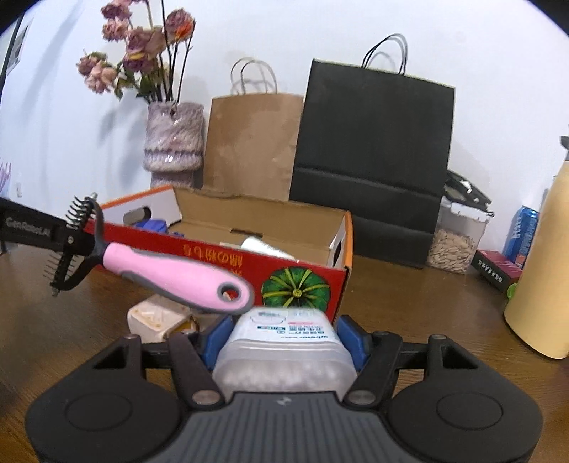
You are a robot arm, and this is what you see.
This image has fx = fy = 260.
Q: Which is farther from the spot the photo was taken from, the spot at pixel (314, 233) or the spot at pixel (166, 300)?
A: The spot at pixel (314, 233).
Q: Is the spot at pixel (84, 270) further back in the scene than the spot at pixel (458, 329)?
A: No.
Q: Taking 0.18m as the threshold, is the spot at pixel (377, 81) beyond it from the camera?
A: Yes.
